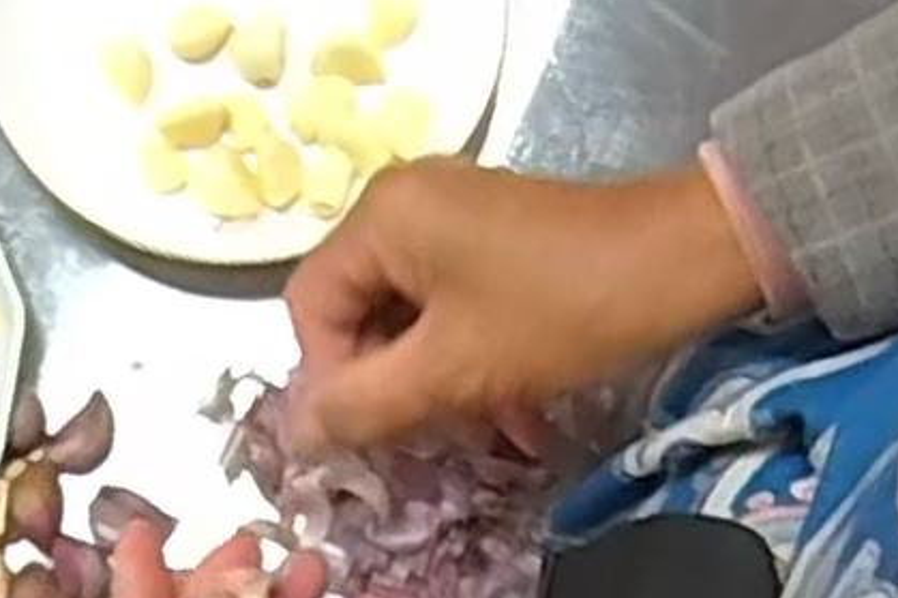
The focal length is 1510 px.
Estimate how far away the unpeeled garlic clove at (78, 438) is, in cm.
54.7
